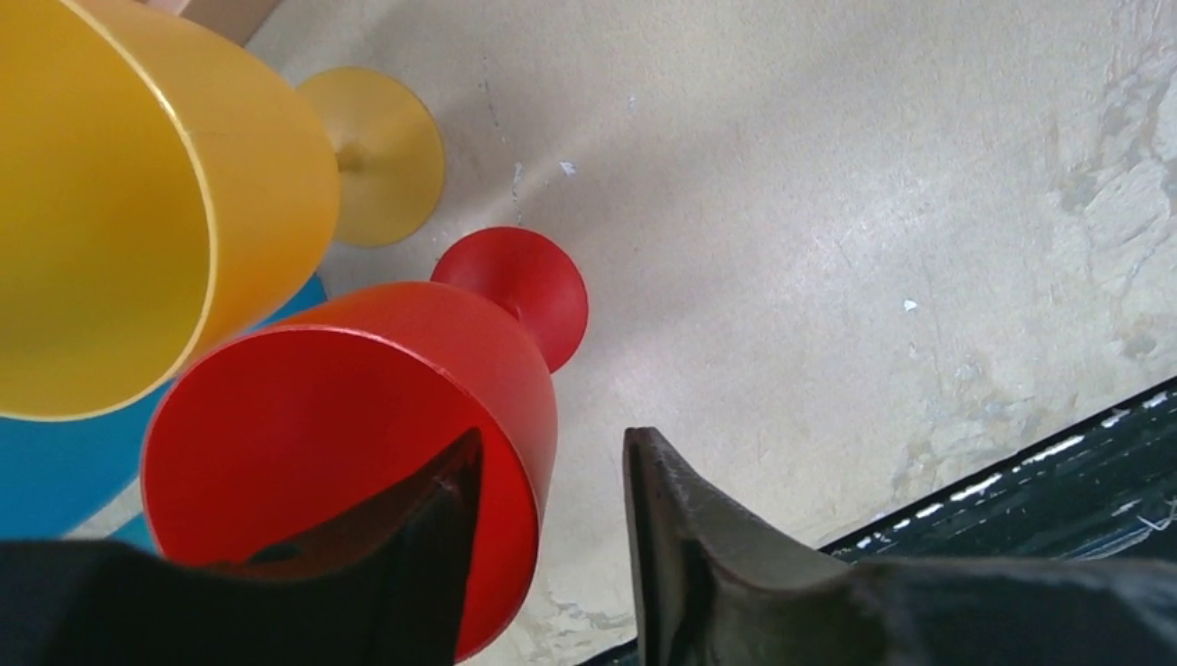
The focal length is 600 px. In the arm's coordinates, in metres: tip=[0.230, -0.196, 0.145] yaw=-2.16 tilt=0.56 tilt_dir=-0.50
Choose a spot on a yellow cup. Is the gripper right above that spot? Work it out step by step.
Yellow cup: pixel (170, 174)
Going straight down, the gripper lands at: (566, 439)
Gap right in the picture ≈ -0.124 m
Gap up in the picture ≈ 0.063 m
Picture right, in the arm's axes = (cos(yaw), sin(yaw)) = (cos(-2.16), sin(-2.16)) = (-0.556, -0.831)
Picture up, in the arm's axes = (-sin(yaw), cos(yaw)) = (0.831, -0.556)
Move = gap right · picture right + gap up · picture up = -0.124 · (-0.556, -0.831) + 0.063 · (0.831, -0.556) = (0.121, 0.068) m
Goal = tip + move = (0.230, -0.196) + (0.121, 0.068) = (0.351, -0.128) m
Distance to move = √(0.121² + 0.068²) = 0.139 m
Lined up (within 0.02 m)? 0.139 ≥ 0.02, so no
